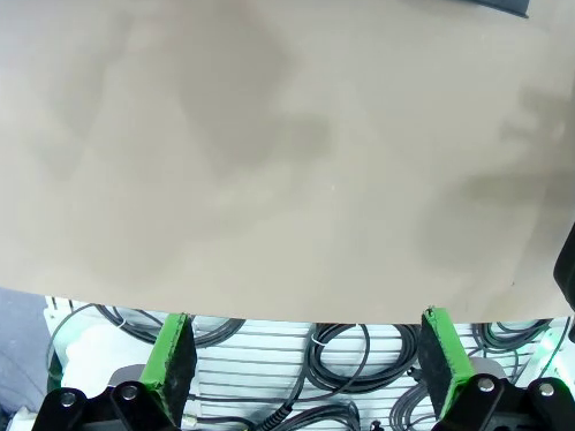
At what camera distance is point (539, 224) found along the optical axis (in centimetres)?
35.4

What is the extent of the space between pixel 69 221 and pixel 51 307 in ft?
1.003

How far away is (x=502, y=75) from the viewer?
0.289m

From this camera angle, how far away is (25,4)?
0.248m

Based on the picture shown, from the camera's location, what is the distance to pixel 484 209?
34.3cm

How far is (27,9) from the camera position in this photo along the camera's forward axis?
250 millimetres

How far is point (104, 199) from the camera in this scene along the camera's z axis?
0.327m

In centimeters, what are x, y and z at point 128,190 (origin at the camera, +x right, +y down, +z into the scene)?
(-13.0, -2.0, 32.4)

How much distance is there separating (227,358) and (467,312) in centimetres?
36.4

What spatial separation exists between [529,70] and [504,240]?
0.160 metres

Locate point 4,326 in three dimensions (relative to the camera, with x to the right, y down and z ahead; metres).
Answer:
(-1.305, 0.521, 1.560)

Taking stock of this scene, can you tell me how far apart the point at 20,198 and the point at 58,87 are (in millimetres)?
114

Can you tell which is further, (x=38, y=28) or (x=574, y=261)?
(x=574, y=261)

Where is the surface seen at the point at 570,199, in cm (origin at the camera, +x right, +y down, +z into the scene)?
(27.8, -1.3, 34.3)

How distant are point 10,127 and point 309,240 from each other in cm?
27.6

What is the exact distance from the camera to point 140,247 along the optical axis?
348mm

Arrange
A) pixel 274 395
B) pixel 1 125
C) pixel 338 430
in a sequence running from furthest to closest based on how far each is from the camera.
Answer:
pixel 338 430 → pixel 274 395 → pixel 1 125

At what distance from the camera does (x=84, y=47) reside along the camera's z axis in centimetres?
26.9

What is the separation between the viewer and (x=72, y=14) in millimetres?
257

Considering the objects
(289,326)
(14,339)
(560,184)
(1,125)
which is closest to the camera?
(1,125)

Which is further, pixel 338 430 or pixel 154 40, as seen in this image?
pixel 338 430

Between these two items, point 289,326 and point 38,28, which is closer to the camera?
point 38,28

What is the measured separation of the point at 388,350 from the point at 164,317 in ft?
1.117
